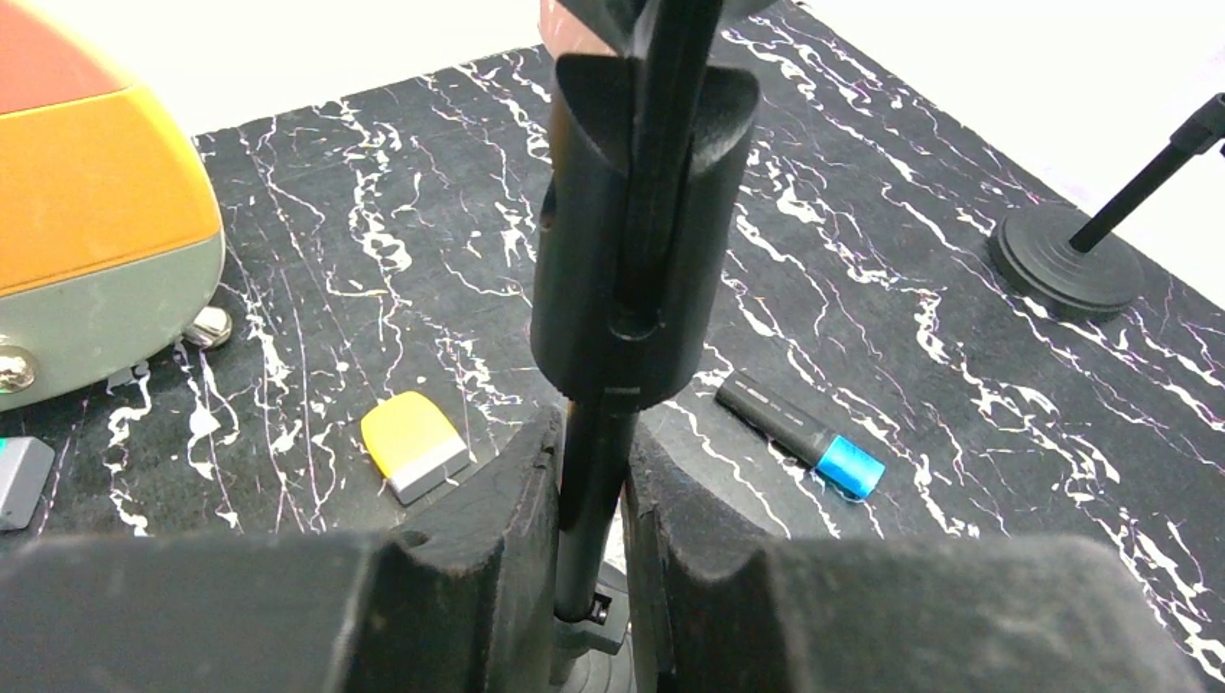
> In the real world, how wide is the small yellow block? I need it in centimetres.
4.3 centimeters
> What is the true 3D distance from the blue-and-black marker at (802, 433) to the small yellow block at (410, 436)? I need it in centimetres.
22.5 centimeters
